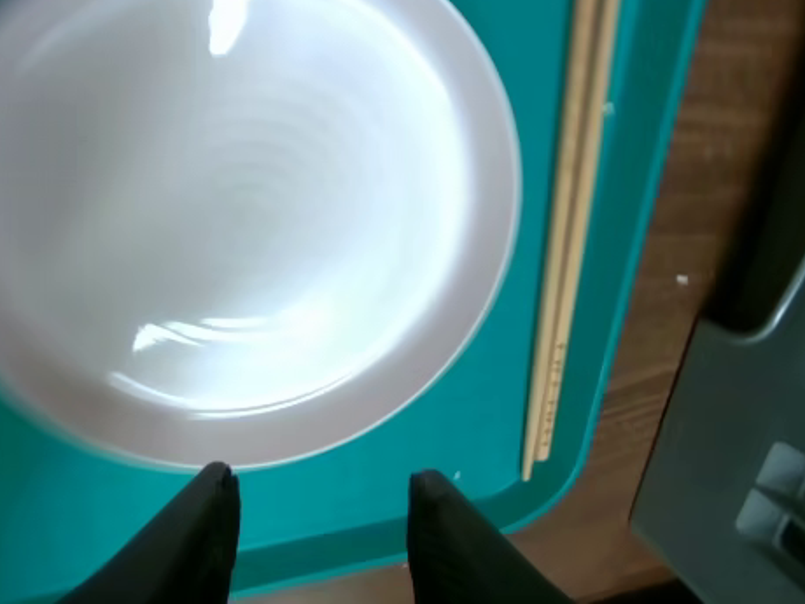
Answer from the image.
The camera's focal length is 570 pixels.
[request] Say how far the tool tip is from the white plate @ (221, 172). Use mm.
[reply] ~116mm.
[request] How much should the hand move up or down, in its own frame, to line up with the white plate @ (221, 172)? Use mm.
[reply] 26mm up.
